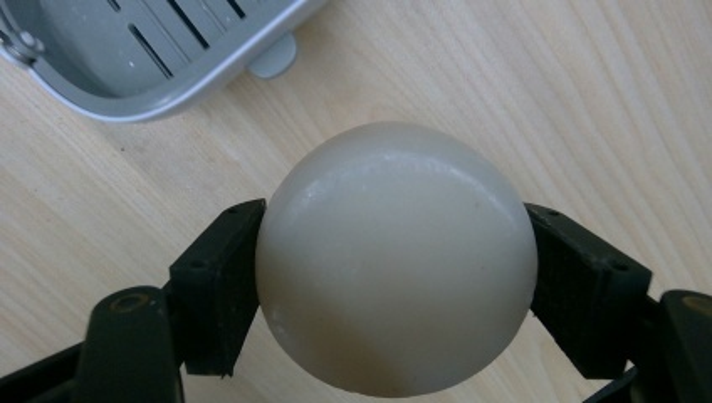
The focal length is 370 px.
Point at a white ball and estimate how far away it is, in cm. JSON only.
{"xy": [397, 247], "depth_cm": 7.5}
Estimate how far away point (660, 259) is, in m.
0.211
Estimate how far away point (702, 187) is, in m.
0.202
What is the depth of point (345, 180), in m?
0.072
